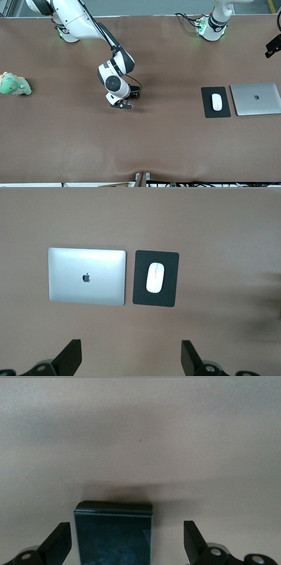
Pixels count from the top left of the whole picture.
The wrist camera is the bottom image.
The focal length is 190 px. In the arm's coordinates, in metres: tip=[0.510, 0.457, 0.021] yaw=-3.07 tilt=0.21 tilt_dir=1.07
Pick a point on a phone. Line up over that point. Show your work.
Phone: at (113, 536)
Spot straight below the gripper: (128, 522)
Error right in the picture ≈ -0.013 m
Error up in the picture ≈ -0.015 m
Picture right, in the arm's axes = (cos(yaw), sin(yaw)) = (cos(-3.07), sin(-3.07)) = (-0.997, -0.072)
Picture up, in the arm's axes = (-sin(yaw), cos(yaw)) = (0.072, -0.997)
Move = error right * picture right + error up * picture up = -0.013 * (-0.997, -0.072) + (-0.015) * (0.072, -0.997) = (0.012, 0.016) m
Target = tip + move = (0.510, 0.457) + (0.012, 0.016) = (0.522, 0.473) m
Distance to move = sqrt(0.012^2 + 0.016^2) = 0.02000 m
Lined up to begin with (within 0.02 m)? 0.02000 >= 0.02, so no
